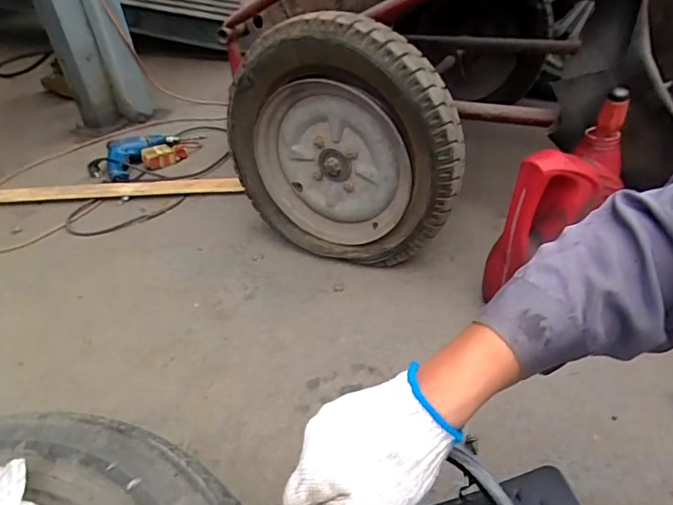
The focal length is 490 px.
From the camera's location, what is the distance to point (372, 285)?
0.949 meters

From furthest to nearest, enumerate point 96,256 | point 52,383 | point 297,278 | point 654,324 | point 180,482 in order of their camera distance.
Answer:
point 96,256, point 297,278, point 52,383, point 180,482, point 654,324

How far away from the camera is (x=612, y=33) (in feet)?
2.706

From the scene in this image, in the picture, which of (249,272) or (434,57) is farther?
(434,57)

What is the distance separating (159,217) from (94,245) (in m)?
0.164

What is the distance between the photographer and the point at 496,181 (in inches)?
50.76

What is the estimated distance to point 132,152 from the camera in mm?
1480

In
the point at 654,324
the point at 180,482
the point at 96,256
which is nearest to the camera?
the point at 654,324

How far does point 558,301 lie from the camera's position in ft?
1.019

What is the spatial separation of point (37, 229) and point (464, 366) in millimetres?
1247

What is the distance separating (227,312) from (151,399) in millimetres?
222

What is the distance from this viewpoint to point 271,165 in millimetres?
996

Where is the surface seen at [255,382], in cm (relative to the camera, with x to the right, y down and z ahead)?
(-13.3, 21.3, 77.9)

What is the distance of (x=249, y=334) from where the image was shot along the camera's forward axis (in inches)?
33.99

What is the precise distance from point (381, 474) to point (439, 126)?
61.9cm

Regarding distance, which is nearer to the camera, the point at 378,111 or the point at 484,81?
the point at 378,111

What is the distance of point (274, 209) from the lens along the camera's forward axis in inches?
41.19

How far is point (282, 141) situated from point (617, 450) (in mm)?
747

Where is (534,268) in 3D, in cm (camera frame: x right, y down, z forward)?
(13.5, 1.2, 33.6)

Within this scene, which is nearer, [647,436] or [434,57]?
[647,436]

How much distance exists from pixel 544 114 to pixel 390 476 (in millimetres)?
873

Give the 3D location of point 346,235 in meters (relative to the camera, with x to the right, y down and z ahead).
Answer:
(0.019, -0.034, 1.008)

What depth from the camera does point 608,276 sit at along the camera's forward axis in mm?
309
